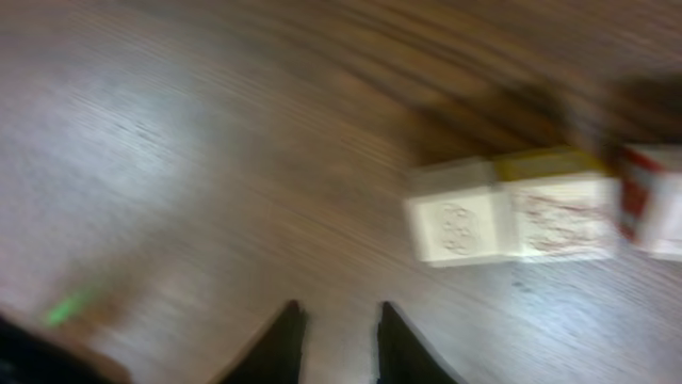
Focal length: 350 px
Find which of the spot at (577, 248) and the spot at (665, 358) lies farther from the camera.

Between the spot at (577, 248) and the spot at (665, 358), the more distant from the lens is the spot at (665, 358).

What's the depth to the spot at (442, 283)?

The distance from the camera to the spot at (442, 283) comes out to 6.8 in.

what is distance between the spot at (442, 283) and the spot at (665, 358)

The estimated distance from the spot at (665, 358) to the spot at (442, 283) is 4.0 in.

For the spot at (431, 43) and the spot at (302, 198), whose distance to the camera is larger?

Of the spot at (431, 43) and the spot at (302, 198), the one farther from the camera is the spot at (302, 198).

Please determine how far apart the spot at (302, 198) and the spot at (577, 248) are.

Measured in 3D, the distance from the spot at (302, 198) to the spot at (577, 248) is 4.6 in.

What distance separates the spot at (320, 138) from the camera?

The depth at the spot at (320, 138) is 6.2 in.

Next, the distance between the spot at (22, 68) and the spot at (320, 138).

The distance from the spot at (22, 68) to the spot at (320, 138) is 6.7 in.

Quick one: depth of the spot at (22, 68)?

The spot at (22, 68) sits 7.4 in from the camera.

